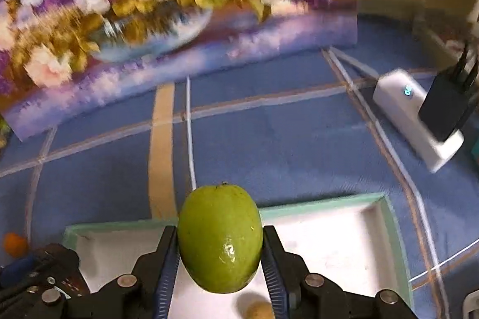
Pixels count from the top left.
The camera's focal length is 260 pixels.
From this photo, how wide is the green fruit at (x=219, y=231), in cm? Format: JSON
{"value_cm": 3.6}
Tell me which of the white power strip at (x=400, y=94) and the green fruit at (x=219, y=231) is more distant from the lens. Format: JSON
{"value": "white power strip"}
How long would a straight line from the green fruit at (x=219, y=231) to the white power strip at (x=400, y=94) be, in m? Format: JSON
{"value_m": 0.248}
